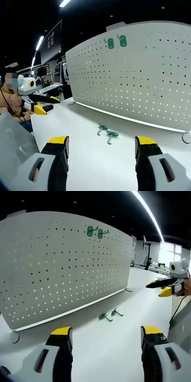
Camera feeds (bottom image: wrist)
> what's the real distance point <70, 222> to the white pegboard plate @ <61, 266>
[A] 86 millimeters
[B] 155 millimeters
[B] 155 millimeters
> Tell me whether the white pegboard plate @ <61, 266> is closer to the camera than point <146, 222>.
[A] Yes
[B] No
[A] Yes
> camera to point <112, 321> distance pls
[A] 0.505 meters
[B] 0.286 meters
[B] 0.286 meters
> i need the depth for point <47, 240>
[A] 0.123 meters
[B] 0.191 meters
[B] 0.191 meters
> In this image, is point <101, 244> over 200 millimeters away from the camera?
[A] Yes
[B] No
[A] Yes
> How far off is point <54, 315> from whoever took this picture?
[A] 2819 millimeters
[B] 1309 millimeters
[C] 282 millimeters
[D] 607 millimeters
[C] 282 millimeters
